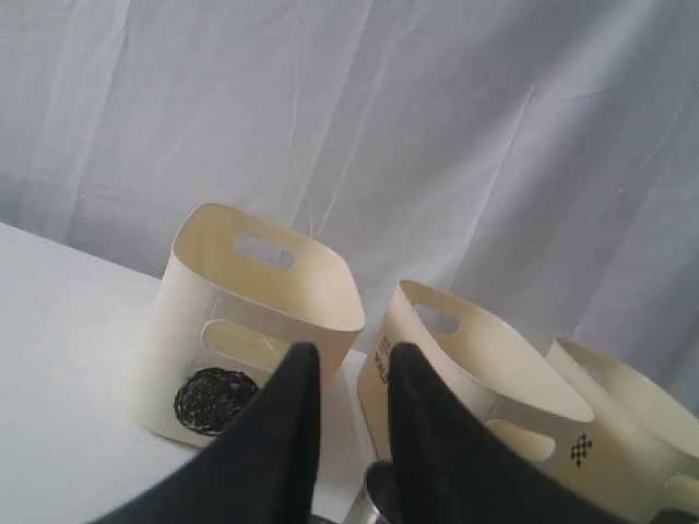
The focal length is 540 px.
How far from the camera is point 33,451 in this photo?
14.84 inches

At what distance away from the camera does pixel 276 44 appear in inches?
27.70

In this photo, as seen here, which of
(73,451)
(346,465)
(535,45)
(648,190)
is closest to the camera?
(73,451)

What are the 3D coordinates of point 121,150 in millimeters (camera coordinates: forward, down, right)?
(718, -116, -301)

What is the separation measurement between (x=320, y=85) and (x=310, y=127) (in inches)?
2.21

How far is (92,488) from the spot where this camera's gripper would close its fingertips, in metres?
0.34

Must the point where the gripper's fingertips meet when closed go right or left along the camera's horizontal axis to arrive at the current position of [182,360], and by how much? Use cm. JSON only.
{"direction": "left", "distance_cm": 12.9}

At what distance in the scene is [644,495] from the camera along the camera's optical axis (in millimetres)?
556

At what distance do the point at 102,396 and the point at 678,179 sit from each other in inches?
32.38

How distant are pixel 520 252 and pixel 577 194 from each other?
0.388ft

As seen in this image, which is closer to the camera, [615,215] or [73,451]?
[73,451]

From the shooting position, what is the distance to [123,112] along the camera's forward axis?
2.315 feet

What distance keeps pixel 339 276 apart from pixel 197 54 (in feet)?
1.14

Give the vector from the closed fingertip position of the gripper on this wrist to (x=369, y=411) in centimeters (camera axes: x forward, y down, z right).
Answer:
(48.4, 16.2, 2.2)

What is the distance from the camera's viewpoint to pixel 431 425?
0.08 metres

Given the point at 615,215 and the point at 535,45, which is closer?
the point at 535,45

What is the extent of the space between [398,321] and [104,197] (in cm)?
43.4

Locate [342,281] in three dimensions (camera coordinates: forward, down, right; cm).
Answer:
(59.1, 4.8, -0.7)

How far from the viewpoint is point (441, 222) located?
79.4 centimetres

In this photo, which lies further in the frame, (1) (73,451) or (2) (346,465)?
(2) (346,465)

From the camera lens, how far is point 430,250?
2.645ft

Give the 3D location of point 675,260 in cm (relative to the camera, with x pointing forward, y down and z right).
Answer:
(85.5, 3.6, 51.5)

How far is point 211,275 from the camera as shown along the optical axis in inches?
25.16

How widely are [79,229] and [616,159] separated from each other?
771 mm

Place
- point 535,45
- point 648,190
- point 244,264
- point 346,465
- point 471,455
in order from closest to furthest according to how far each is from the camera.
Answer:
point 471,455, point 346,465, point 244,264, point 535,45, point 648,190

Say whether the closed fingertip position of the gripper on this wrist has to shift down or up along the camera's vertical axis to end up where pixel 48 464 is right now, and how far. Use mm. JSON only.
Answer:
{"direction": "down", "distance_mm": 124}

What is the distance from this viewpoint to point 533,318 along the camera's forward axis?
2.821ft
